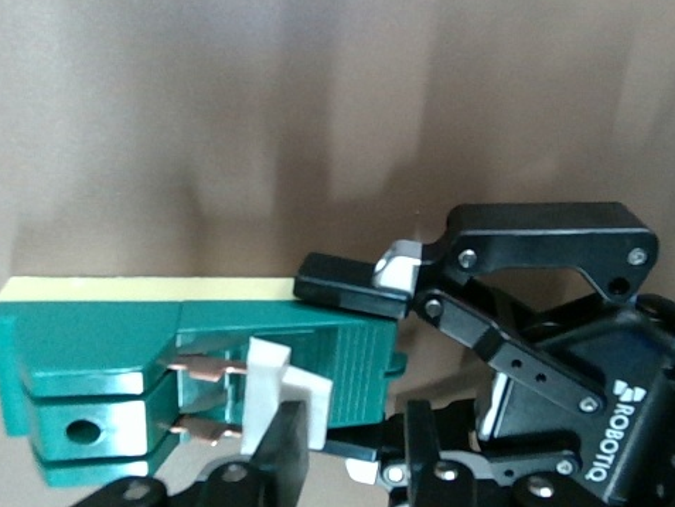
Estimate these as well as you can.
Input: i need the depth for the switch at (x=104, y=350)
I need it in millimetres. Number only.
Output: 153
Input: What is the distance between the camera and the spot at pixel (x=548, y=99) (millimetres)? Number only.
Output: 176
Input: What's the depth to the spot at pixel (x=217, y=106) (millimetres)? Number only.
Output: 161
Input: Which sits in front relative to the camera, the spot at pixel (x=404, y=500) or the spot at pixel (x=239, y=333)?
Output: spot at pixel (x=239, y=333)
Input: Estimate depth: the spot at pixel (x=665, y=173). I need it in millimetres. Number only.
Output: 195
